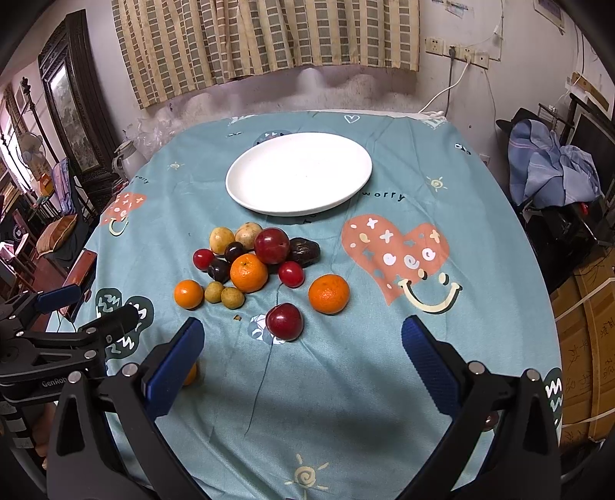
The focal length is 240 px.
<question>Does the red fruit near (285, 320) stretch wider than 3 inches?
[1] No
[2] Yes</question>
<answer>1</answer>
